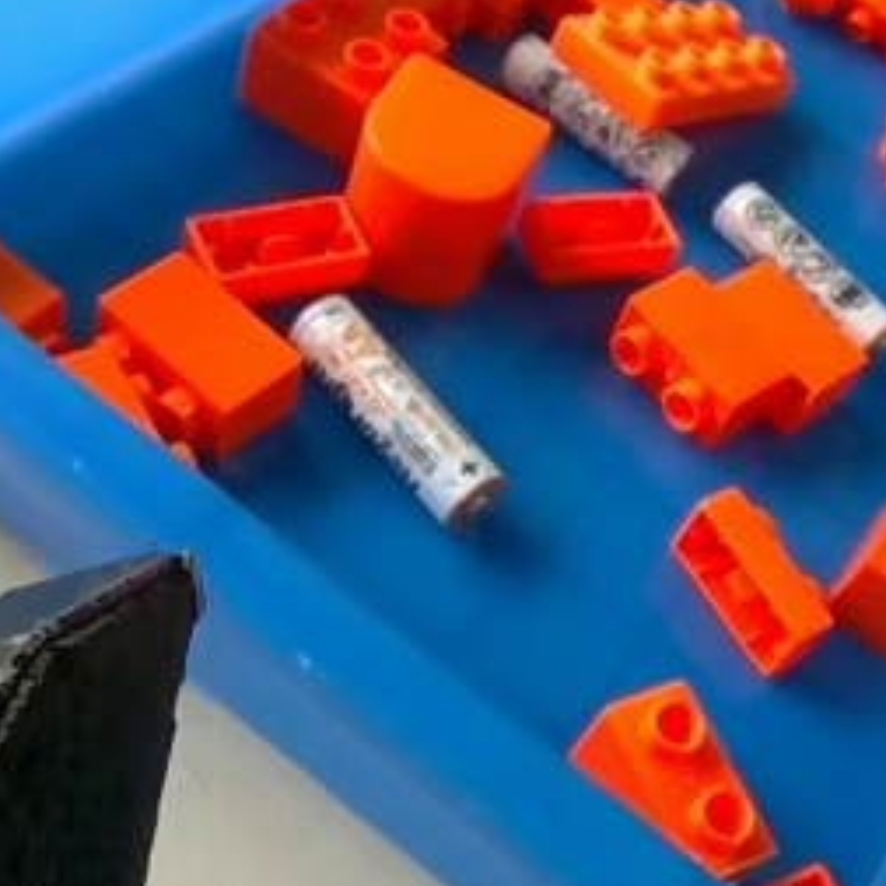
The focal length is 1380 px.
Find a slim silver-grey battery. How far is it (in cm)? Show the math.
Pixel: (646, 155)
Endpoints: (509, 55), (677, 174)
Size in pixels = √((677 - 509)² + (174 - 55)²) = 206 px
True size ≈ 4.3 cm
Depth = focal length × true size / size in pixels = 1380 × 4.3 / 206 = 28.8 cm
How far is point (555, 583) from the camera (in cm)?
23.2
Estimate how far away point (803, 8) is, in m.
0.35
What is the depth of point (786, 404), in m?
0.26
